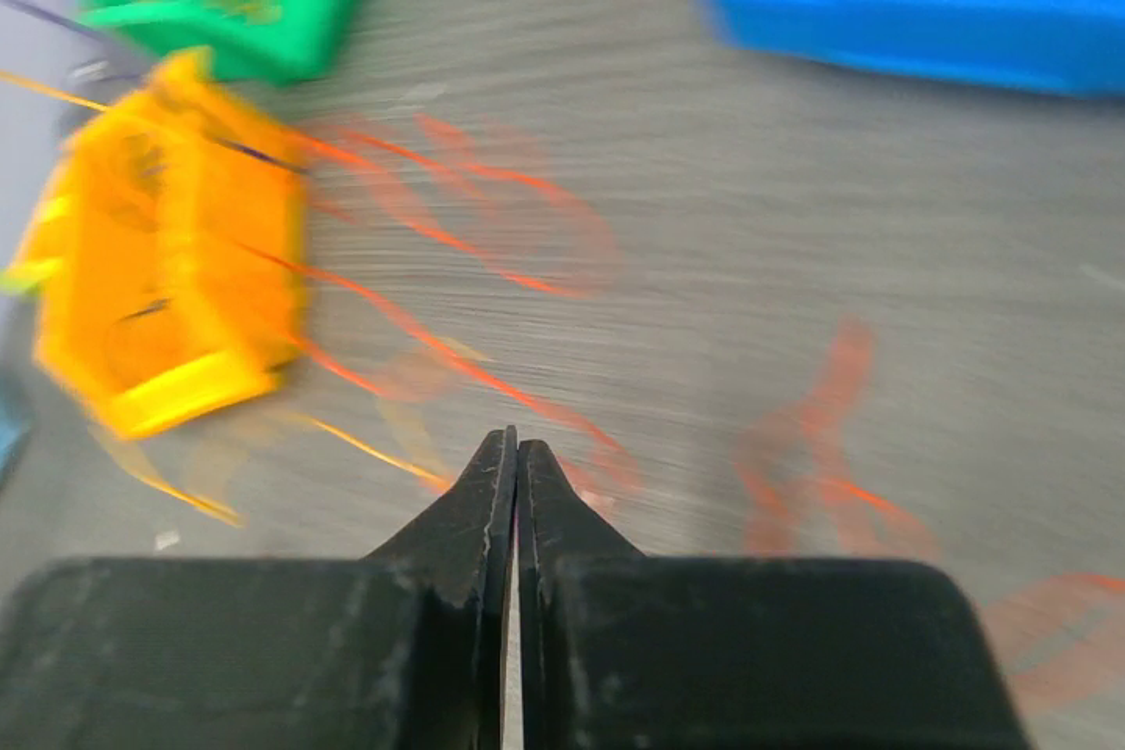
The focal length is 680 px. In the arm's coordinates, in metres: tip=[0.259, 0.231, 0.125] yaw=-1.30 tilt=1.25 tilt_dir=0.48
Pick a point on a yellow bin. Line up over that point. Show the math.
Yellow bin: at (172, 217)
Where the gripper would land: (691, 506)
Gap right in the picture ≈ -0.213 m
Gap up in the picture ≈ 0.139 m
Picture right, in the arm's axes = (cos(yaw), sin(yaw)) = (cos(-1.30), sin(-1.30)) = (0.267, -0.964)
Picture up, in the arm's axes = (-sin(yaw), cos(yaw)) = (0.964, 0.267)
Move = gap right * picture right + gap up * picture up = -0.213 * (0.267, -0.964) + 0.139 * (0.964, 0.267) = (0.077, 0.242) m
New position = tip + move = (0.259, 0.231) + (0.077, 0.242) = (0.336, 0.473) m
Length of the move = sqrt(0.077^2 + 0.242^2) = 0.254 m
Lined up before moving (within 0.02 m)? 0.254 >= 0.02, so no
